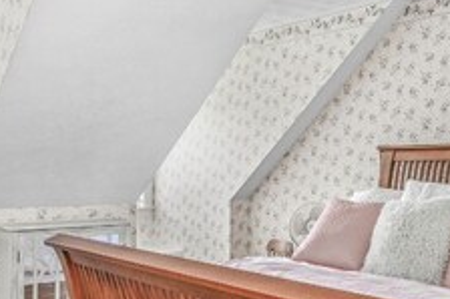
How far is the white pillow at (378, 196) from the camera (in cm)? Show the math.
Opposite edges: (352, 193), (401, 196)
True span ≈ 27.8 cm
Apparent span = √((401 − 352)² + (196 − 193)²) = 49 px
Focal length ≈ 630 px
Distance = focal length × true span ÷ apparent span = 630 × 27.8 ÷ 49 = 357.4 cm
